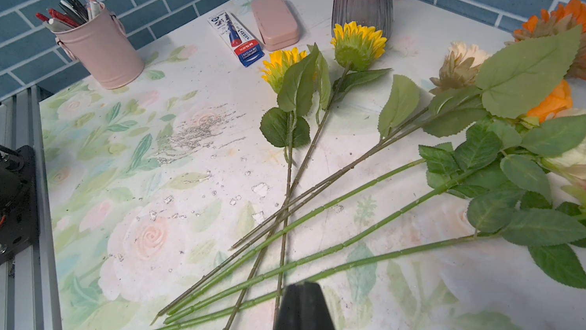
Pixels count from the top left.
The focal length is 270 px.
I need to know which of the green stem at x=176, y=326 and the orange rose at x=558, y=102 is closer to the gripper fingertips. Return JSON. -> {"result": "green stem"}
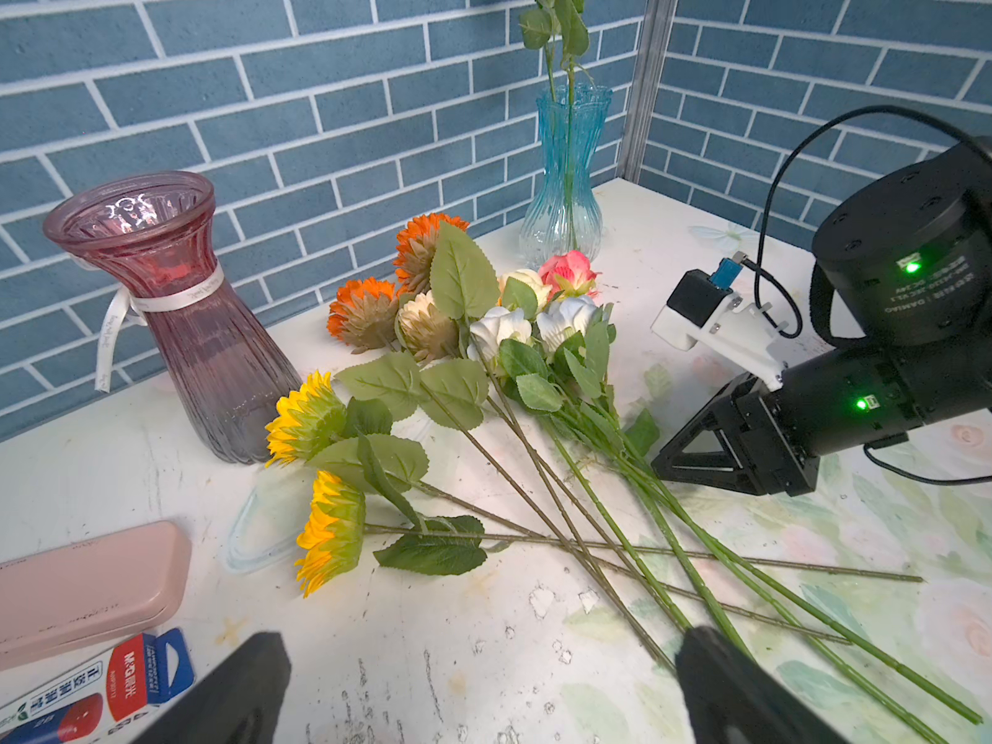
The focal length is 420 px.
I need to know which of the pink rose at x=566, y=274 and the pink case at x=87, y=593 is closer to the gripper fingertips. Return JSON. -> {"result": "pink case"}
